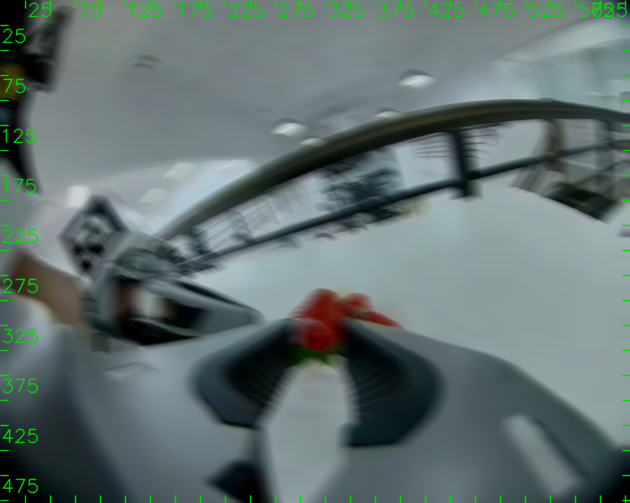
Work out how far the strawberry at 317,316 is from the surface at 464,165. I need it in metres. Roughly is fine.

0.6

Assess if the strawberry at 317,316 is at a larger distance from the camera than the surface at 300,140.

no

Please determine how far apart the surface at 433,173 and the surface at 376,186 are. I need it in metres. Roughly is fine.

2.4

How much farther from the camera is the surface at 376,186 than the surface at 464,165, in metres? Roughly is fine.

6.4

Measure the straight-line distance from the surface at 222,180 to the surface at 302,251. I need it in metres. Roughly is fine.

6.2

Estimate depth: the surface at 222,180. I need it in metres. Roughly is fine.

5.2

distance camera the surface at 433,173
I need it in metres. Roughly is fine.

5.2

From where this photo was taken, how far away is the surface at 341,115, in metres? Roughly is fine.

4.8

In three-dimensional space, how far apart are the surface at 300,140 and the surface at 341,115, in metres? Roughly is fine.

1.9

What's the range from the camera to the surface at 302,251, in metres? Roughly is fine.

0.5

